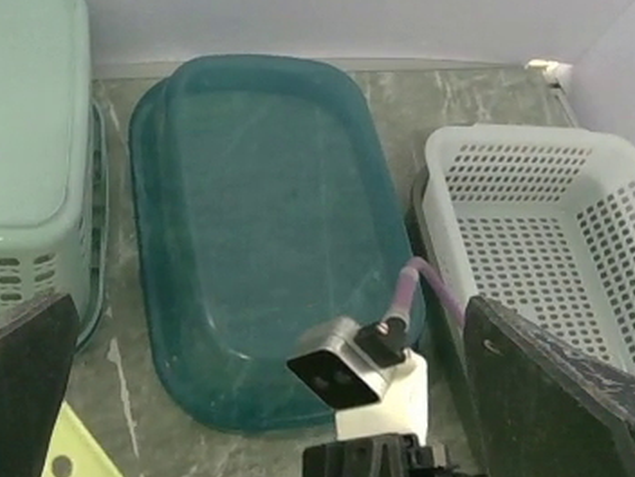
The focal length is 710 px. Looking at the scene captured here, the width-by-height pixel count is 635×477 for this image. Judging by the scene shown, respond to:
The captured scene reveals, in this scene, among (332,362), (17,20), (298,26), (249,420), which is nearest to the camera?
(332,362)

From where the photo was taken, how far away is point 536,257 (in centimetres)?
77.1

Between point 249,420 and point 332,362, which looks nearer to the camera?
point 332,362

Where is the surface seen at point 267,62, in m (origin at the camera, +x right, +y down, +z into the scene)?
(-0.050, -0.174, 0.697)

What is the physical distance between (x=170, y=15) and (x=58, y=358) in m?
0.602

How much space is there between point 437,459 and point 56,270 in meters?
0.284

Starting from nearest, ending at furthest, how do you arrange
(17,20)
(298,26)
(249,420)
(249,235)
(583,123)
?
1. (17,20)
2. (249,420)
3. (249,235)
4. (298,26)
5. (583,123)

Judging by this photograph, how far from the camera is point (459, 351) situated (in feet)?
2.039

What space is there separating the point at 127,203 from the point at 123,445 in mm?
220

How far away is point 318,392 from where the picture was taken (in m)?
0.361

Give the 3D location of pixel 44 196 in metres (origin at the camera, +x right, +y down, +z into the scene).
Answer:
(-0.172, -0.027, 0.439)

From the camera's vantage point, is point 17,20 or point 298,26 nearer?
point 17,20

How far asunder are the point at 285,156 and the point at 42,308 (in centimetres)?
61.7

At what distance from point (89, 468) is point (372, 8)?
61.9 cm

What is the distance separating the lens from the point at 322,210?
2.351 feet

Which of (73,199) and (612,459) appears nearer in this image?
(612,459)

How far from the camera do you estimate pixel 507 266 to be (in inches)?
29.63

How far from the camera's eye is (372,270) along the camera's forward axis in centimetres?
70.3

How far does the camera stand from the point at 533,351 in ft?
0.377

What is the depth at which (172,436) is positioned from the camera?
1.864ft

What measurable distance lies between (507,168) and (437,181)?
0.130 m

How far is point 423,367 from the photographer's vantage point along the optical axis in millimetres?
346

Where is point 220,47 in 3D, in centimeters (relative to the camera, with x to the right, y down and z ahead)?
(-10.3, -20.2, 74.5)
